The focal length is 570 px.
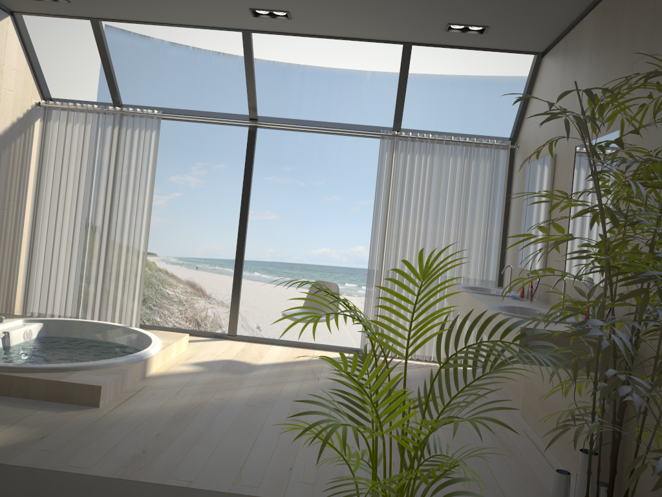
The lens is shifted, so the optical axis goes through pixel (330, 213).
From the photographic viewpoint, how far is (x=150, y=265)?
14.8m

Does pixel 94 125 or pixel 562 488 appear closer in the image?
pixel 562 488

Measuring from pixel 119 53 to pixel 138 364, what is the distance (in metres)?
12.2

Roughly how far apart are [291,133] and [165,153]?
3396 millimetres

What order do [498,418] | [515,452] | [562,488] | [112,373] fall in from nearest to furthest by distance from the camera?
[562,488], [515,452], [112,373], [498,418]

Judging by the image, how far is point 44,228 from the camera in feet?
18.0

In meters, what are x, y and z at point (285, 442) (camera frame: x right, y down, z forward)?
(-0.24, 1.21, 3.04)

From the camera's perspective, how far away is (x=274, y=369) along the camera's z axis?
14.8 feet

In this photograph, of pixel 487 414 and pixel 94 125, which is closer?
pixel 487 414

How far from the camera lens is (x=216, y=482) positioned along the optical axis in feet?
8.24

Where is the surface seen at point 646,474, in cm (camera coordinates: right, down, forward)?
(138, 113, 250)

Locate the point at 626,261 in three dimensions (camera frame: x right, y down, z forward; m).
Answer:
(0.91, 0.14, 1.76)

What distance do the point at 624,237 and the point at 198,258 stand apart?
14.4 meters

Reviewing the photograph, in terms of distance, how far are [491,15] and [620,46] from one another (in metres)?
1.06

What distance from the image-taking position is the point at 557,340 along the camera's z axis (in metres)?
2.75

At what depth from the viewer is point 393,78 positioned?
15.7m

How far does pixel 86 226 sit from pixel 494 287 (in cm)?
385

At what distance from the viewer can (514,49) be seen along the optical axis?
469 cm

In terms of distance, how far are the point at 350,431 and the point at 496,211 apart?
2.74m

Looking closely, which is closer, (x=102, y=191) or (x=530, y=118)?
(x=530, y=118)

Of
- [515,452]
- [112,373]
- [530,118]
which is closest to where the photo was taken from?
[515,452]

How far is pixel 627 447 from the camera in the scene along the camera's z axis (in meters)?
2.69

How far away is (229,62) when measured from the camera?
15466 mm
